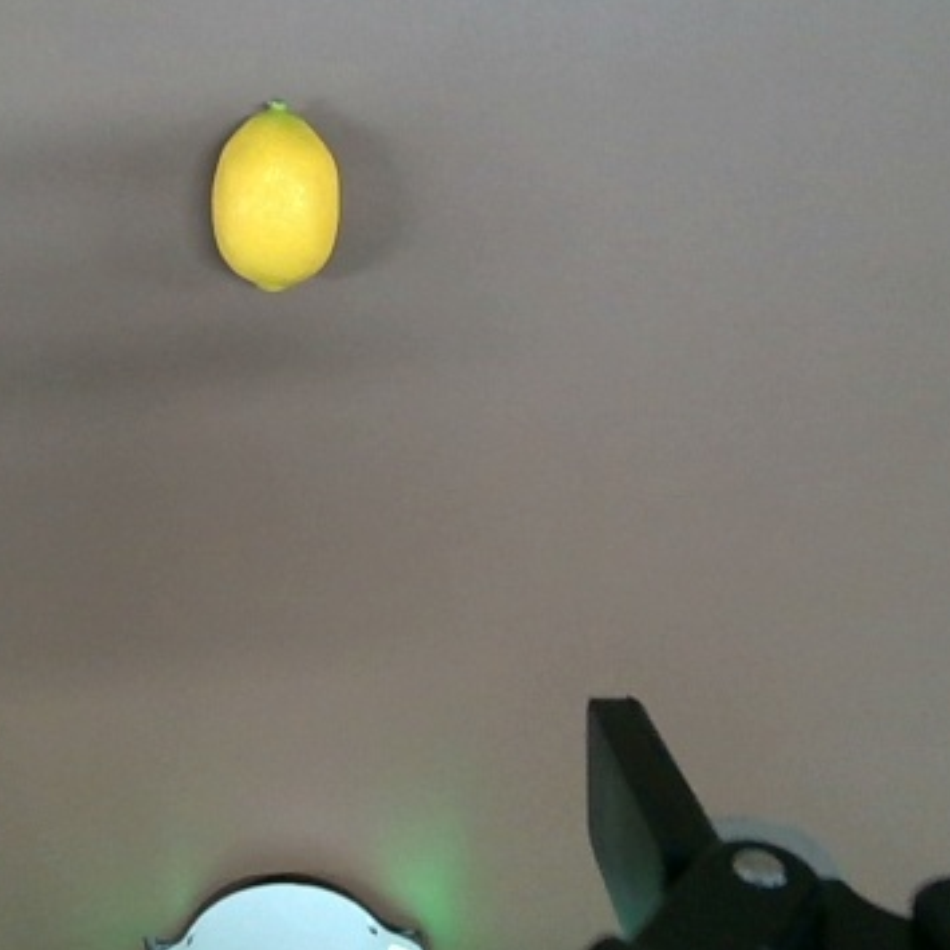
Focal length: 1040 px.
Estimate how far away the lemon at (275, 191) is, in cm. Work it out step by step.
True span ~ 9.0 cm
Endpoints: (275, 103), (275, 290)
Apparent span = 290 - 103 = 187 px
Depth = focal length * true span / apparent span = 1040 * 9.0 / 187 = 50.1 cm
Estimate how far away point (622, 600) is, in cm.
62.4
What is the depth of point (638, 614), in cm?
62.7
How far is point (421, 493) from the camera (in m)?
0.60
